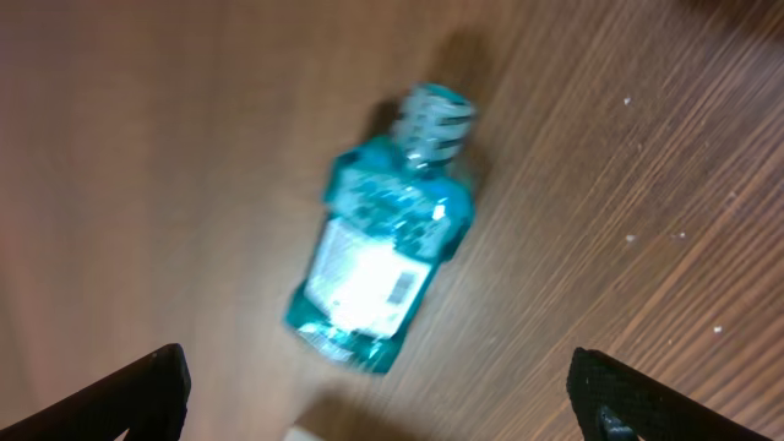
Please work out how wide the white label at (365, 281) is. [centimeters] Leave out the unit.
5.8

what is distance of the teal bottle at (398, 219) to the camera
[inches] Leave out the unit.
7.4

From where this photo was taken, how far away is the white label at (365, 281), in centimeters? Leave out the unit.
20.9

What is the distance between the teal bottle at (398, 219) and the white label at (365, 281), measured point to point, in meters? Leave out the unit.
0.042

